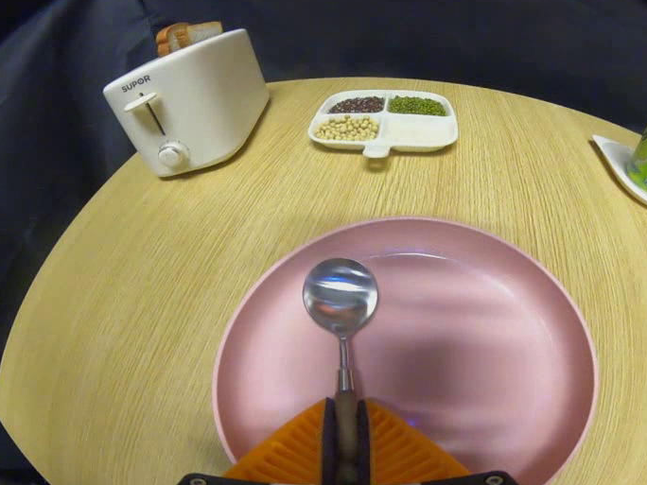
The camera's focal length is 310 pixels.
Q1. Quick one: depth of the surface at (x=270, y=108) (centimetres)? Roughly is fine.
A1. Roughly 43 centimetres

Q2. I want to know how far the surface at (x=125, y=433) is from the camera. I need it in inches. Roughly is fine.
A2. Roughly 6 inches

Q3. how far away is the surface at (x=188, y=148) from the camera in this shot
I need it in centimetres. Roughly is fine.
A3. Roughly 30 centimetres

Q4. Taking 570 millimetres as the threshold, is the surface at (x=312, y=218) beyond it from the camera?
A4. No

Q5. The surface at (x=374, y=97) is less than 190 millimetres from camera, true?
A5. No

